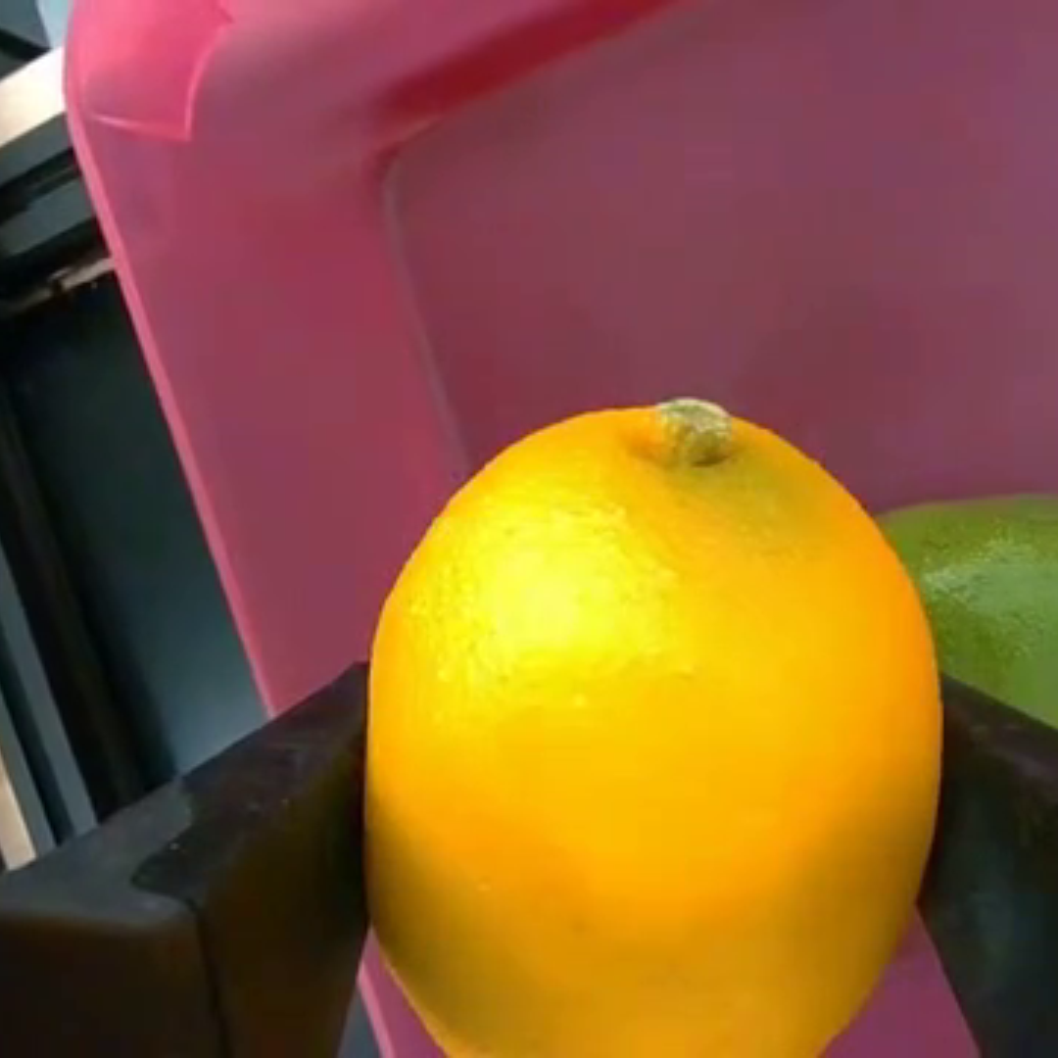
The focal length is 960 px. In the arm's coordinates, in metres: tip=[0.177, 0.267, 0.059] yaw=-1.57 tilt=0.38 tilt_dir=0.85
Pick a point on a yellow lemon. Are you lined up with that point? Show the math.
Yellow lemon: at (659, 736)
Going straight down, the gripper lands at: (640, 704)
Gap right in the picture ~ 0.009 m
Gap up in the picture ~ 0.007 m, after correcting for the viewing angle (in raw pixels, the point is below the landing spot)
Picture right, in the arm's axes = (cos(yaw), sin(yaw)) = (cos(-1.57), sin(-1.57)) = (0.001, -1.000)
Picture up, in the arm's axes = (-sin(yaw), cos(yaw)) = (1.000, 0.001)
Move = gap right * picture right + gap up * picture up = 0.009 * (0.001, -1.000) + 0.007 * (1.000, 0.001) = (0.007, -0.009) m
Goal = tip + move = (0.177, 0.267) + (0.007, -0.009) = (0.184, 0.258) m
Length of the move = sqrt(0.007**2 + (-0.009)**2) = 0.011 m
Lined up (within 0.02 m)? 0.011 < 0.02, so yes
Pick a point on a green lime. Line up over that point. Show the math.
Green lime: at (1056, 612)
Going straight down, the gripper lands at: (640, 704)
Gap right in the picture ~ 0.048 m
Gap up in the picture ~ 0.008 m
Picture right, in the arm's axes = (cos(yaw), sin(yaw)) = (cos(-1.57), sin(-1.57)) = (0.001, -1.000)
Picture up, in the arm's axes = (-sin(yaw), cos(yaw)) = (1.000, 0.001)
Move = gap right * picture right + gap up * picture up = 0.048 * (0.001, -1.000) + 0.008 * (1.000, 0.001) = (0.008, -0.048) m
Goal = tip + move = (0.177, 0.267) + (0.008, -0.048) = (0.185, 0.219) m
Length of the move = sqrt(0.008**2 + (-0.048)**2) = 0.049 m
Lined up already (within 0.02 m)? 0.049 >= 0.02, so no
